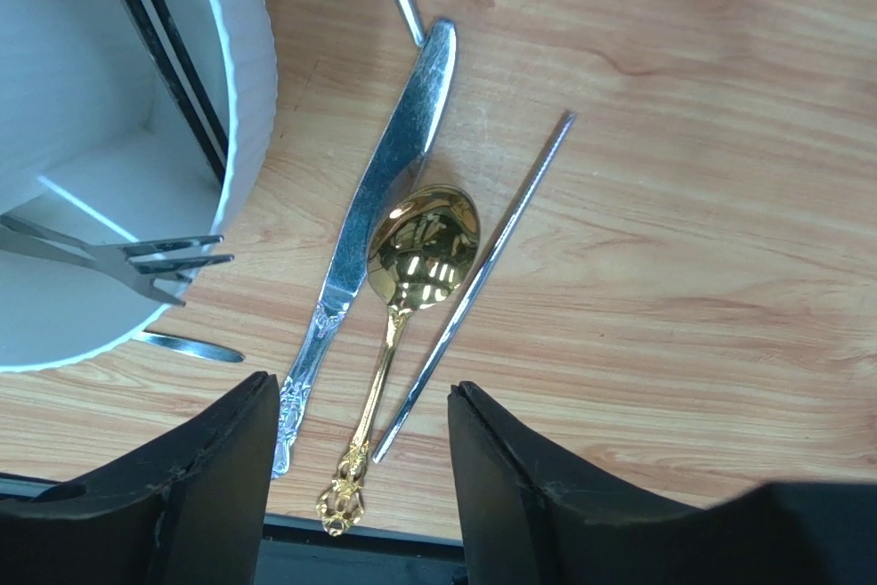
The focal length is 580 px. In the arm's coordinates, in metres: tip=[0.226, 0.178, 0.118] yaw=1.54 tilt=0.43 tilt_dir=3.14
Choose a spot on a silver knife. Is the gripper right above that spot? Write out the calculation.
Silver knife: pixel (367, 223)
Spot straight below the gripper: (367, 265)
Gap right in the image: about 0.000 m
Gap up in the image: about 0.012 m
Image right, in the arm's axes = (cos(yaw), sin(yaw)) = (cos(1.54), sin(1.54)) = (0.031, 1.000)
Image up, in the arm's axes = (-sin(yaw), cos(yaw)) = (-1.000, 0.031)
Move = gap right * image right + gap up * image up = 0.000 * (0.031, 1.000) + 0.012 * (-1.000, 0.031) = (-0.012, 0.000) m
New position = tip + move = (0.226, 0.178) + (-0.012, 0.000) = (0.214, 0.178) m
Length of the move = sqrt((-0.012)^2 + 0.000^2) = 0.012 m
Lined up (within 0.02 m)? 0.012 < 0.02, so yes
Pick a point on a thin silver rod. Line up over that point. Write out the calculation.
Thin silver rod: pixel (471, 287)
Spot straight below the gripper: (367, 265)
Gap right in the image: about 0.045 m
Gap up in the image: about -0.017 m
Image right, in the arm's axes = (cos(yaw), sin(yaw)) = (cos(1.54), sin(1.54)) = (0.031, 1.000)
Image up, in the arm's axes = (-sin(yaw), cos(yaw)) = (-1.000, 0.031)
Move = gap right * image right + gap up * image up = 0.045 * (0.031, 1.000) + (-0.017) * (-1.000, 0.031) = (0.018, 0.044) m
New position = tip + move = (0.226, 0.178) + (0.018, 0.044) = (0.244, 0.222) m
Length of the move = sqrt(0.018^2 + 0.044^2) = 0.048 m
Lined up already (within 0.02 m)? 0.048 >= 0.02, so no
